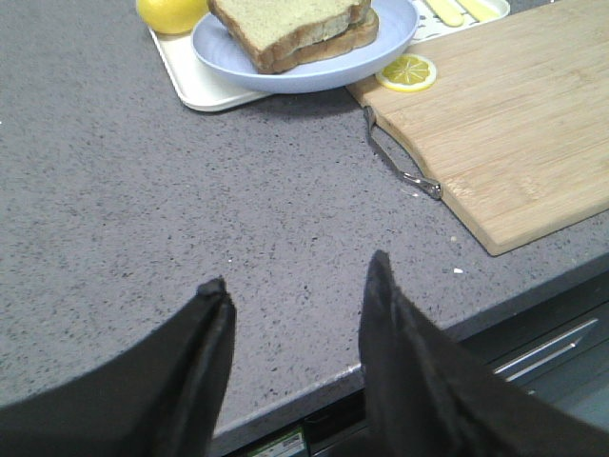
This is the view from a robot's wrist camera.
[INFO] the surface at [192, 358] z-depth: 0.086 meters.
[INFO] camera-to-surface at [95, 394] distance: 0.068 meters.
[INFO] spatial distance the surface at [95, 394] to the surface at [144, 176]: 0.346 meters.
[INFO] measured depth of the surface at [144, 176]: 0.393 meters.
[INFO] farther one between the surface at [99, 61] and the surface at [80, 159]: The surface at [99, 61].
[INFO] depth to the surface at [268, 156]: 0.402 meters.
